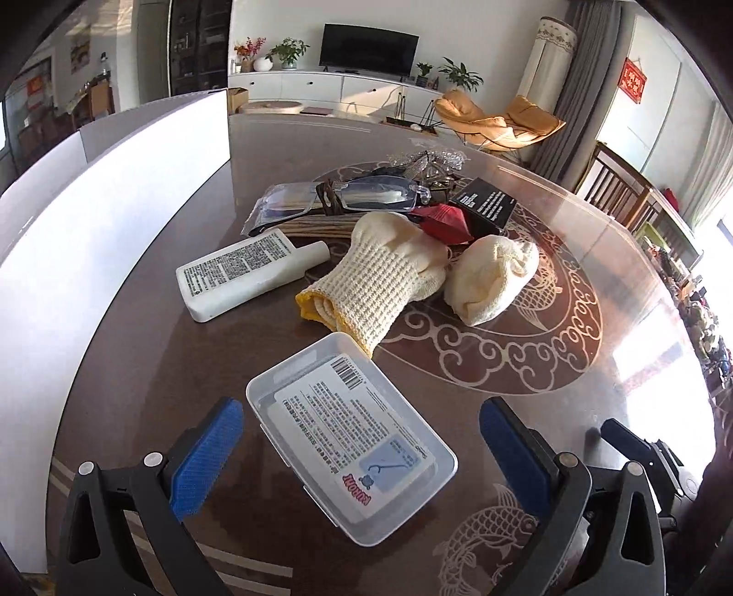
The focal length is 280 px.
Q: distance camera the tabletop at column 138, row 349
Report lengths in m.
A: 0.141 metres
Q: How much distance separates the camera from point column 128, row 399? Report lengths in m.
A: 0.122 metres
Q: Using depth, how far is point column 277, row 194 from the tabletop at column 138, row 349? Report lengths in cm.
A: 15.8 centimetres
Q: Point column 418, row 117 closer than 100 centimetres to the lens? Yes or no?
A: No
